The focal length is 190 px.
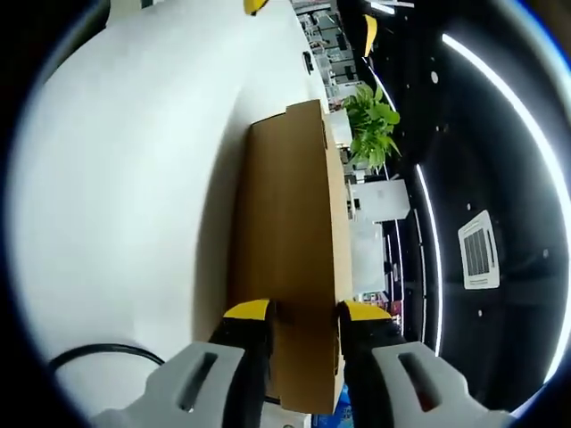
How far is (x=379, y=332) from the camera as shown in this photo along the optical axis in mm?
69

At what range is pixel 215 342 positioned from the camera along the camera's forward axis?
0.061m

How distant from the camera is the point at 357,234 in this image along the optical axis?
1157 mm

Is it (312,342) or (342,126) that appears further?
(342,126)

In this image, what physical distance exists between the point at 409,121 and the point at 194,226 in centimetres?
507.4

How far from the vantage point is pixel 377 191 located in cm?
527.1

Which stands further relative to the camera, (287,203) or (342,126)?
(342,126)

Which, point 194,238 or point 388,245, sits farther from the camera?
point 388,245

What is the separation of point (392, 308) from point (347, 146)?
3271mm

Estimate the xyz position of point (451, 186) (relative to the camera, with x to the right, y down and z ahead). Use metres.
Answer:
(2.848, -0.565, 2.625)

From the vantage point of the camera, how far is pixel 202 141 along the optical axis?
146mm

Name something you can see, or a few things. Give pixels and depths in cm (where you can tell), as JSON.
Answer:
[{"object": "shoe box", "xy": [285, 232], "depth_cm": 12.7}, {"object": "potted plant", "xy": [370, 120], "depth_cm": 59.1}, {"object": "table", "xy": [134, 178]}, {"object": "black cable", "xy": [107, 348]}]

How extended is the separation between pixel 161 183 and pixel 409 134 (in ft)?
16.809

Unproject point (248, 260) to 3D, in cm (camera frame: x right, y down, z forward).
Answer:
(-3.6, 3.2, 12.9)

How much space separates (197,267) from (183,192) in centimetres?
6.1

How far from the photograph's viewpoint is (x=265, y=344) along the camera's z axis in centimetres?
6.8

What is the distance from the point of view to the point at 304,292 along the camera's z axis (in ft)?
0.360

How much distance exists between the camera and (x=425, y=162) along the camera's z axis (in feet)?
11.262
